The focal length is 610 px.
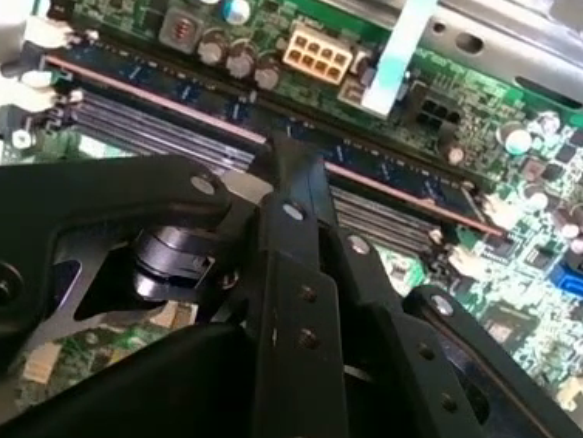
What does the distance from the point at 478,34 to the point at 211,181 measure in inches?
4.75

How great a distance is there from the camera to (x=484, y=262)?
0.744ft

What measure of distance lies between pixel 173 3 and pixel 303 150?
0.211 ft

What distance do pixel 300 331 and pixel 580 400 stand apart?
0.718 feet

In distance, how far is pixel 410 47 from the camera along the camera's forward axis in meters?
0.170

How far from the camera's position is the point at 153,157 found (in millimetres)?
110

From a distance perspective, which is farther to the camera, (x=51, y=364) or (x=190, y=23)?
(x=51, y=364)

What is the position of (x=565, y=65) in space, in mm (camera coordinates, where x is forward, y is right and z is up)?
(201, 90, 50)

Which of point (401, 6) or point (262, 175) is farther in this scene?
point (401, 6)

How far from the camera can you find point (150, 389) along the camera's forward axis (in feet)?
0.240

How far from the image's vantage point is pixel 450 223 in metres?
0.208

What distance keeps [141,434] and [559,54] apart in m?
0.185

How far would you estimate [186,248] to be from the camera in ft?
0.350

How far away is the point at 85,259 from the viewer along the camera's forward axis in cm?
9.2

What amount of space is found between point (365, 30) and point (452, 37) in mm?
30

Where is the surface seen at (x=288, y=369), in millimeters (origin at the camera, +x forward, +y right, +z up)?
(75, 0, -18)

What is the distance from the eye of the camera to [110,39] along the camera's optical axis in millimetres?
180

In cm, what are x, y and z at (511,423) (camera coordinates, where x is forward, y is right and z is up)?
(9.9, 3.4, -3.2)

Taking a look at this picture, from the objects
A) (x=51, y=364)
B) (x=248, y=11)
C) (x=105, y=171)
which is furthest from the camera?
(x=51, y=364)

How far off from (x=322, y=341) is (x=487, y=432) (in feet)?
0.122

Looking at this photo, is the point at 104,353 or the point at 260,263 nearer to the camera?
the point at 260,263

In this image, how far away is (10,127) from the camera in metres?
0.199

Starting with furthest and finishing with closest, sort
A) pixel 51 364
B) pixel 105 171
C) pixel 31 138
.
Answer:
pixel 51 364
pixel 31 138
pixel 105 171
